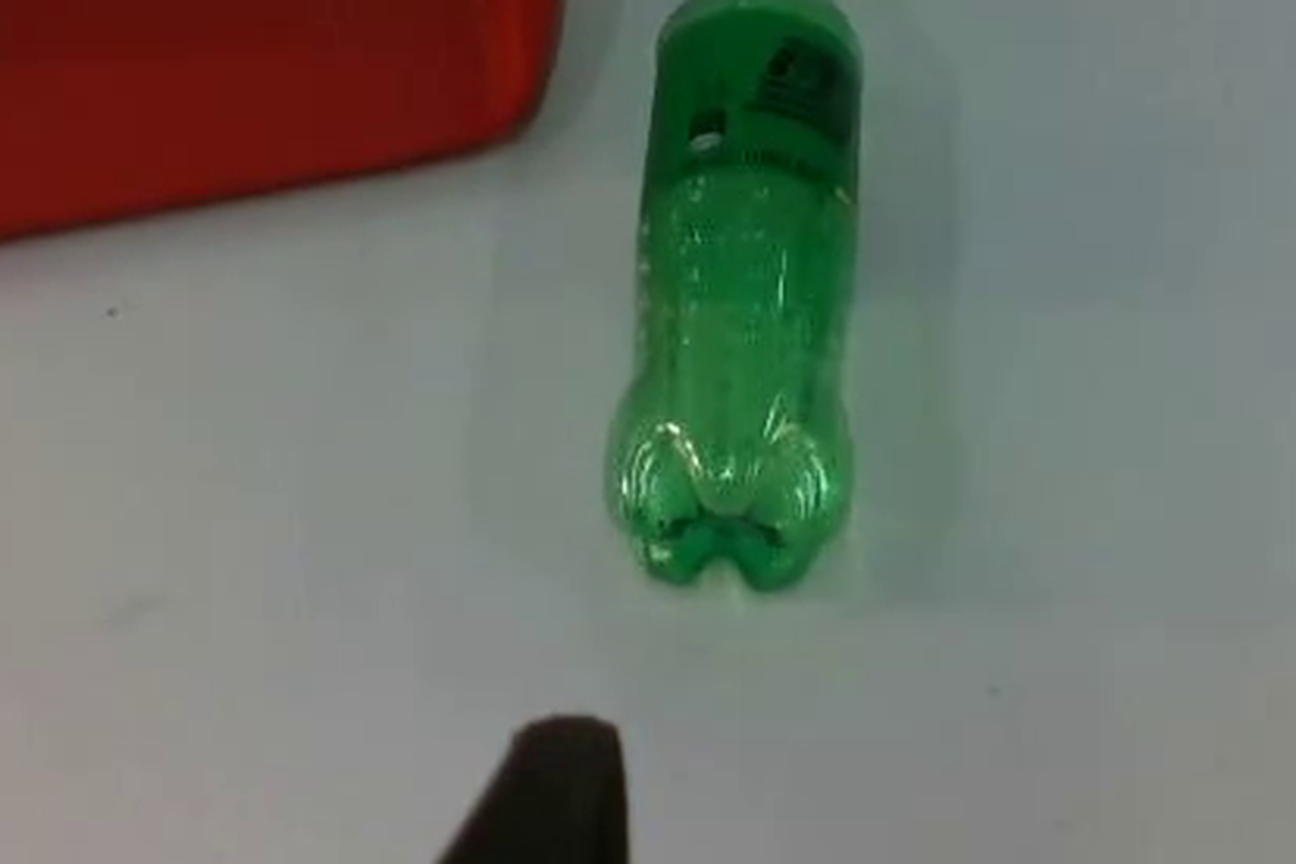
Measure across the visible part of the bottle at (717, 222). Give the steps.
Physical span ≈ 5.7 cm
Endpoints: (640, 221), (853, 225)
Span in the image = √((853 - 640)² + (225 - 221)²) = 213 px
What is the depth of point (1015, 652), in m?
0.481
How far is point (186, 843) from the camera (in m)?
0.462
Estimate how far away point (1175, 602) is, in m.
0.487
